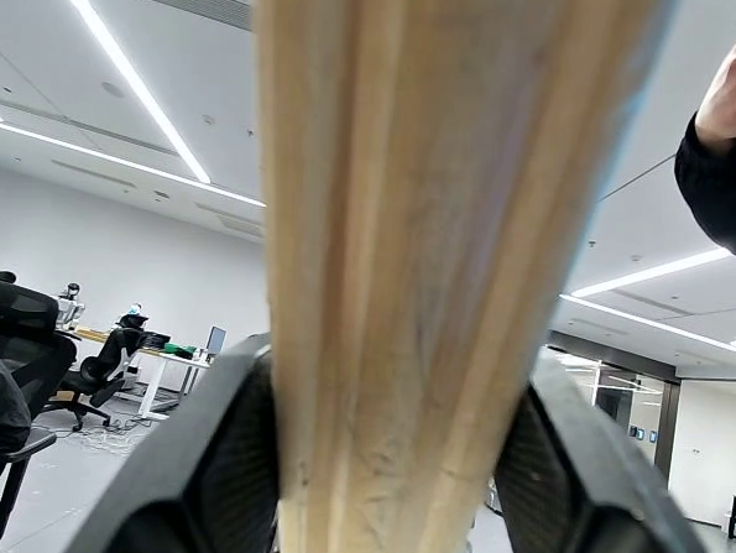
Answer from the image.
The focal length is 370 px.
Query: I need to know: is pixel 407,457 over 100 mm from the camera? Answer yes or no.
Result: No
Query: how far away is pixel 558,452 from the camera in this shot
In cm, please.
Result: Around 5.5 cm
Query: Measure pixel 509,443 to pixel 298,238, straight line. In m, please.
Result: Around 0.054 m
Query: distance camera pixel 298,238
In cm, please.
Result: Around 5.7 cm
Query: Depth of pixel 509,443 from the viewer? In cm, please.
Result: Around 6.9 cm
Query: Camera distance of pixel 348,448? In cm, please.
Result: Around 6.7 cm
